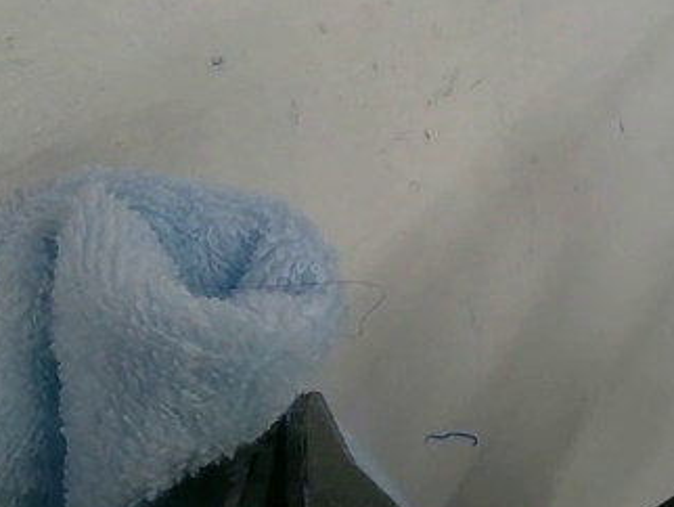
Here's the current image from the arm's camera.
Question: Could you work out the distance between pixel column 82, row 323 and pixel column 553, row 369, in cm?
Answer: 17.6 centimeters

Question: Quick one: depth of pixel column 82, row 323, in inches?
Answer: 4.2 inches

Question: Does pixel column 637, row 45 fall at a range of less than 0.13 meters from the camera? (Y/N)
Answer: N

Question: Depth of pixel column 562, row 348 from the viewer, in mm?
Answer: 254 millimeters

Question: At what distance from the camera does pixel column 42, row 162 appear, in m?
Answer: 0.128 meters

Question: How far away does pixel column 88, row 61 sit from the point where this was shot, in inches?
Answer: 5.3 inches

